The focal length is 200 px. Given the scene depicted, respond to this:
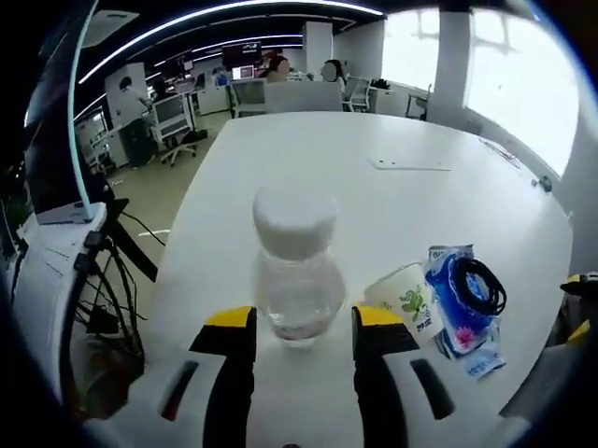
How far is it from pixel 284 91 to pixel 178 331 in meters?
1.084

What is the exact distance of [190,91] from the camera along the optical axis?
2.195m

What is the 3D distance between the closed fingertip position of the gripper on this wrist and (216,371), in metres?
0.080

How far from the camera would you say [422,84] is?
239.0 cm

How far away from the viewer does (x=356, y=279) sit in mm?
241

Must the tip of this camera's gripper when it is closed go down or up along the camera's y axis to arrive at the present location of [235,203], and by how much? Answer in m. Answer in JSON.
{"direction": "up", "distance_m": 0.087}

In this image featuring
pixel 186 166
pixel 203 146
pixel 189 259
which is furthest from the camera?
pixel 203 146

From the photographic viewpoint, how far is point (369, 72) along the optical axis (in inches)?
137.60

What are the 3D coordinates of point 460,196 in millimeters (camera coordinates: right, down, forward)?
(392, -66, 382)

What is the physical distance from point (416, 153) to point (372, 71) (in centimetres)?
454.7

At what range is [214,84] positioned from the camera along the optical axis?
3.808 m

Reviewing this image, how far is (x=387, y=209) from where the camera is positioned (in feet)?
1.113

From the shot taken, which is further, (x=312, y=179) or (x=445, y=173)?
(x=445, y=173)

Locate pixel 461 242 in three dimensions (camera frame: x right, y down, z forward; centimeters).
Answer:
(28.8, 3.6, 27.8)

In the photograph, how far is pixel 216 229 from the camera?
30.4 centimetres

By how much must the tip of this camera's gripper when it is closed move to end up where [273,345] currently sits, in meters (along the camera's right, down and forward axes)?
(-0.031, 0.082, 0.056)

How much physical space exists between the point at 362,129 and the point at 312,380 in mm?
772

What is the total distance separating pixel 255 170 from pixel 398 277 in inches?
14.97

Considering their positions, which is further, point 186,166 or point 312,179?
point 186,166

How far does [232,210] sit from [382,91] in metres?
3.398

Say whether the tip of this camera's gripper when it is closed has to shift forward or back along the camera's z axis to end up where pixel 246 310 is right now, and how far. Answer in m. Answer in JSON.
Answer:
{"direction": "back", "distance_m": 0.023}

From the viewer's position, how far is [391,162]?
18.87 inches

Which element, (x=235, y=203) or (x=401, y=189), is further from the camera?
(x=401, y=189)

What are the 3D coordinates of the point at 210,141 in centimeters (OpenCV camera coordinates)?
(-156.3, -134.9, 281.6)

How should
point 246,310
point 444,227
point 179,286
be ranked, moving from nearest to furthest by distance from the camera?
1. point 246,310
2. point 179,286
3. point 444,227

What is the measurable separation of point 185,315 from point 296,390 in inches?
6.28

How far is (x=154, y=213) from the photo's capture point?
156.9cm
